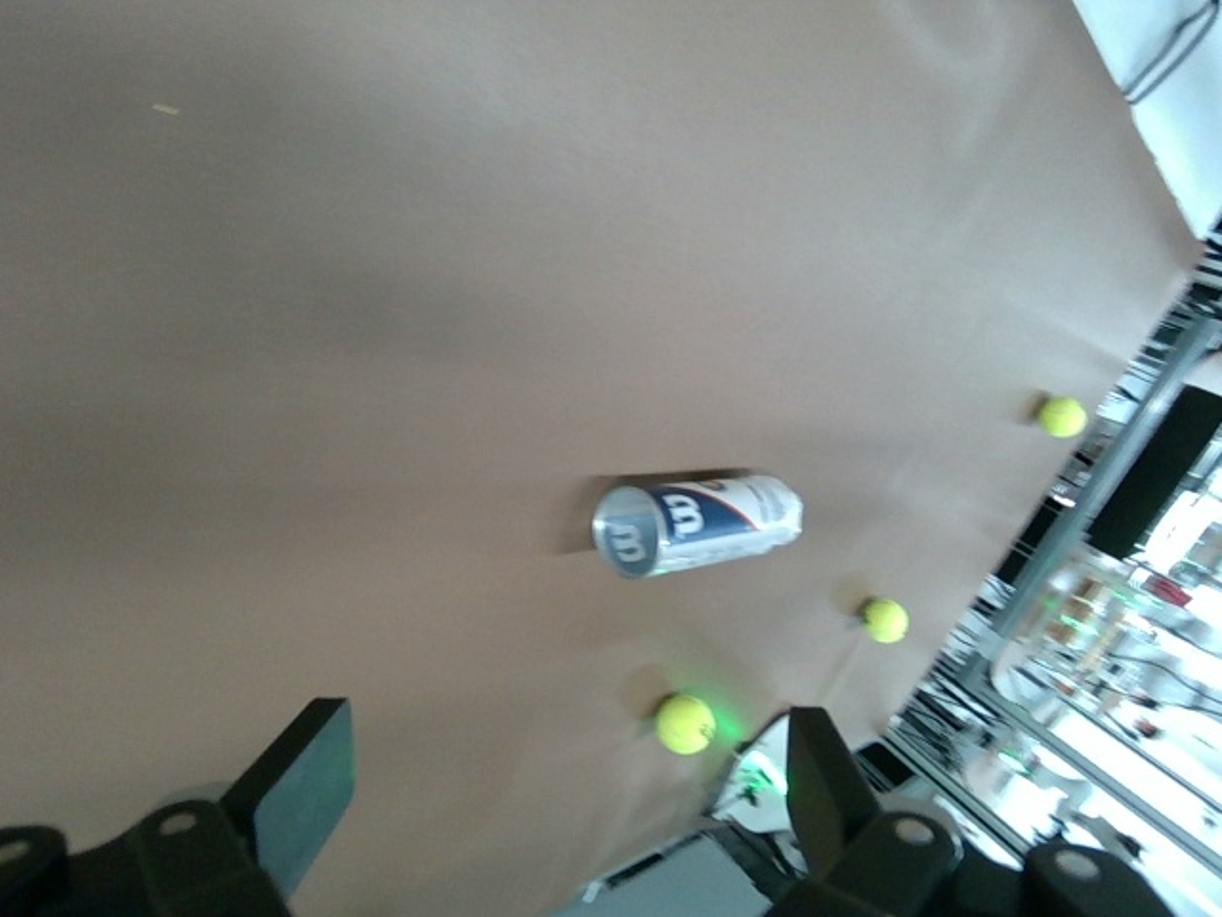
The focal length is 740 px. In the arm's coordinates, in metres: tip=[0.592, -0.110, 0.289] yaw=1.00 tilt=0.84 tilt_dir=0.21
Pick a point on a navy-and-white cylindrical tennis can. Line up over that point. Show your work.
Navy-and-white cylindrical tennis can: pixel (659, 530)
Where the gripper would land: (213, 309)
Offset right in the image: about 0.253 m
Offset up in the image: about -0.255 m
Image right, in the arm's axes = (cos(yaw), sin(yaw)) = (cos(1.00), sin(1.00)) = (0.540, 0.841)
Image up, in the arm's axes = (-sin(yaw), cos(yaw)) = (-0.841, 0.540)
Move = offset right * image right + offset up * image up = 0.253 * (0.540, 0.841) + (-0.255) * (-0.841, 0.540) = (0.351, 0.075) m
Goal = tip + move = (0.592, -0.110) + (0.351, 0.075) = (0.943, -0.035) m
Length of the move = sqrt(0.351^2 + 0.075^2) = 0.359 m
Lined up before the move (within 0.02 m)? 0.359 >= 0.02, so no
